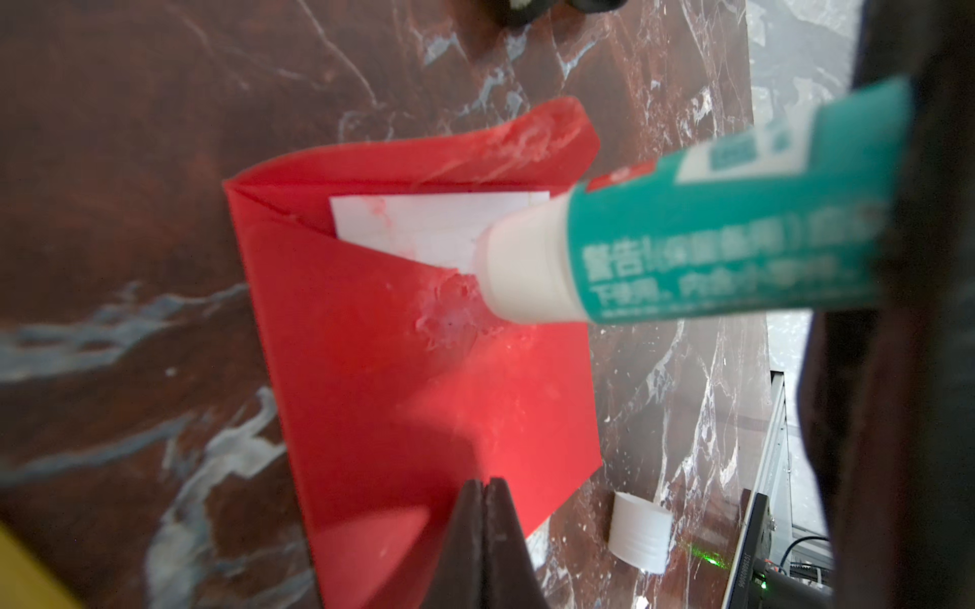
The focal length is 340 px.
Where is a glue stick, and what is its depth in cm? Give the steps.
Location: (743, 225)
Edge pixels: (683, 150), (737, 311)
Size in pixels = sqrt((737 - 683)^2 + (311 - 150)^2) = 170 px
True size: about 2.1 cm
Distance from the camera = focal length * true size / size in pixels = 340 * 2.1 / 170 = 4.2 cm
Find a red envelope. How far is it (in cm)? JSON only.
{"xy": [424, 394], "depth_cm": 8.8}
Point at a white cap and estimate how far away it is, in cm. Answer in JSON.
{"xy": [641, 523], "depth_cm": 14.4}
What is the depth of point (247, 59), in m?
0.063
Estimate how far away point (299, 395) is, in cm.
6.9
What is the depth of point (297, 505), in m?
0.070
